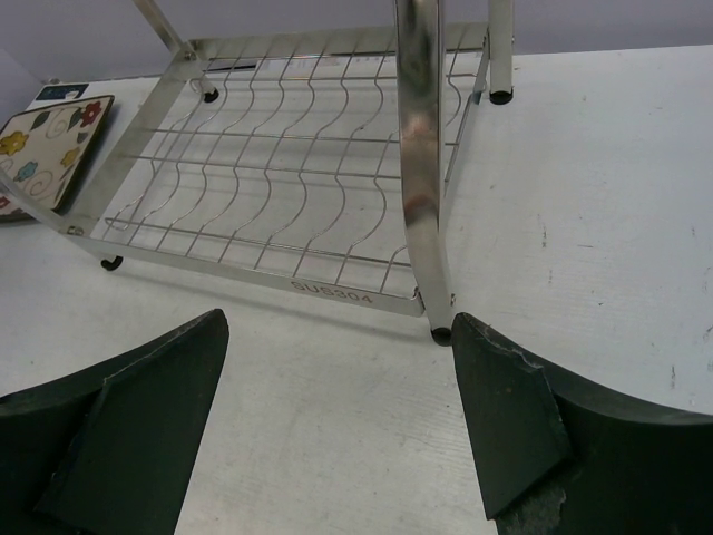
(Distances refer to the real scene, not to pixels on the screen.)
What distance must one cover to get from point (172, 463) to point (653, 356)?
31.5cm

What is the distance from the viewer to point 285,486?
324 mm

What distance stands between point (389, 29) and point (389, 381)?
1.175 feet

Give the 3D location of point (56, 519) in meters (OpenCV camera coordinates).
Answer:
(-0.049, 0.040, 0.070)

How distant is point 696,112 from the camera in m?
0.377

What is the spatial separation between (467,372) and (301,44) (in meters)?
0.474

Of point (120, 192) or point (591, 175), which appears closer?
point (591, 175)

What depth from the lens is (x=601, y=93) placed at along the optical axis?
1.362 feet

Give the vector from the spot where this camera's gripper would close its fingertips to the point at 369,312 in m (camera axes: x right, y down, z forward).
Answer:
(0.017, 0.016, 0.224)

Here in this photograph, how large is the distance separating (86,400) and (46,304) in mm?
514

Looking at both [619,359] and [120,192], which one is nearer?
[619,359]

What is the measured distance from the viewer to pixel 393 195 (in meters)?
0.425

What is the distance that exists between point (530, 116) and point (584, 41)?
11.5 cm

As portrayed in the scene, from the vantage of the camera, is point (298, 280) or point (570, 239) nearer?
point (298, 280)

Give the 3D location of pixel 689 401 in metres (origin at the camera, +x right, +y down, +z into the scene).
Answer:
(0.215, 0.083, 0.279)

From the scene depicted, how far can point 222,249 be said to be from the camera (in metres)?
0.454

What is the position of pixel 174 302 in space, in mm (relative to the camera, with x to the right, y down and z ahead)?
(-184, 29, 438)

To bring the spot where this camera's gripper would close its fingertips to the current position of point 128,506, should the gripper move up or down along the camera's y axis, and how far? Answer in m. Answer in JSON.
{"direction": "down", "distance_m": 0.030}

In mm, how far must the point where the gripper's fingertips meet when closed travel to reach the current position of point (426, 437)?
201

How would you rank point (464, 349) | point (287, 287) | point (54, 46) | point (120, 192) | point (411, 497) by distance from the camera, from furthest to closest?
1. point (54, 46)
2. point (120, 192)
3. point (287, 287)
4. point (411, 497)
5. point (464, 349)

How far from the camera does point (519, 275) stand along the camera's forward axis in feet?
1.154

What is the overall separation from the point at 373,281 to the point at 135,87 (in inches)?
21.08

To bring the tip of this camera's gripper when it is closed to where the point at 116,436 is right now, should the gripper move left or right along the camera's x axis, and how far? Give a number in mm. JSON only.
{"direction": "left", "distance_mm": 39}

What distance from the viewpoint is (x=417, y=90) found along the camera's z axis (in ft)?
0.610

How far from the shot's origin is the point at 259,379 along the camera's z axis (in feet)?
1.222

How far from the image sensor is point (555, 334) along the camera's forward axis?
32.2 cm

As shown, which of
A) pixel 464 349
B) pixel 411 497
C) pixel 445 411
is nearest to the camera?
pixel 464 349
